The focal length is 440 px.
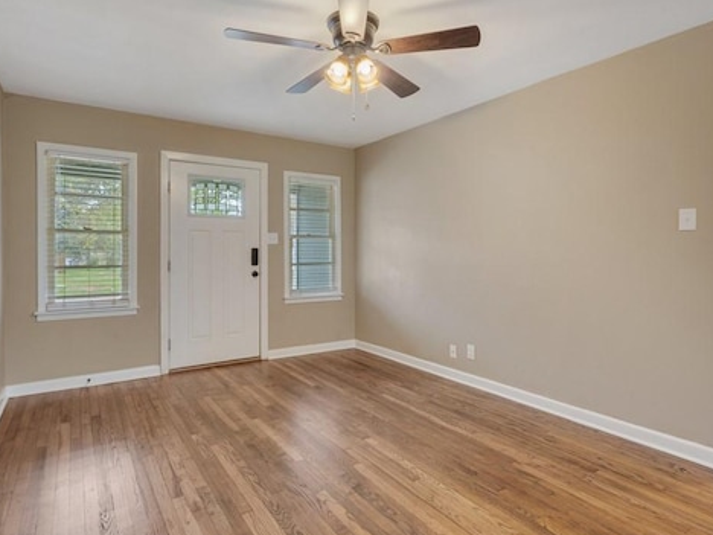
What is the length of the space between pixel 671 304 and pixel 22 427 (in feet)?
14.0

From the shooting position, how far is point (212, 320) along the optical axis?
14.8 feet

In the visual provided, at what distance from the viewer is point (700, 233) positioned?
8.16 feet

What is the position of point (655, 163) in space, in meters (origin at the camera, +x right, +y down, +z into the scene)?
(1.83, -0.64, 2.65)

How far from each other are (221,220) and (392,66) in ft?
8.06

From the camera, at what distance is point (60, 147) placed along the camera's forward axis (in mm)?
3699

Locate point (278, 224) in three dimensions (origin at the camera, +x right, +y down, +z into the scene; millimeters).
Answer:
(-878, -485, 4867)

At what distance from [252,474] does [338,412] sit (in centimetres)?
99

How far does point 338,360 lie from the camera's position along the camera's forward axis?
4804 millimetres

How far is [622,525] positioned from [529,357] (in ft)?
5.00

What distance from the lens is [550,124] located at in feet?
10.5

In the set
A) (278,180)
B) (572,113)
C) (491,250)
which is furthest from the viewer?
(278,180)

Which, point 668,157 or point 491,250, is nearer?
point 668,157

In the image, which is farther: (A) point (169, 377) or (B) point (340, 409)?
(A) point (169, 377)

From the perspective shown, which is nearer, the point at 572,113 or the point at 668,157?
the point at 668,157

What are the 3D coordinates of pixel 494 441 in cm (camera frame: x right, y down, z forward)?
(87, 109, 280)

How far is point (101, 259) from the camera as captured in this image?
394 centimetres

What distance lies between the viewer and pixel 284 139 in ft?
16.0

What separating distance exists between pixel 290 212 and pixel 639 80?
3.46 meters

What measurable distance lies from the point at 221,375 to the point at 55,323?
4.84ft

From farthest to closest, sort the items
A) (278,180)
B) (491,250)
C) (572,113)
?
(278,180), (491,250), (572,113)

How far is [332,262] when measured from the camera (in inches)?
210

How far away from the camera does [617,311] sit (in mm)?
2879
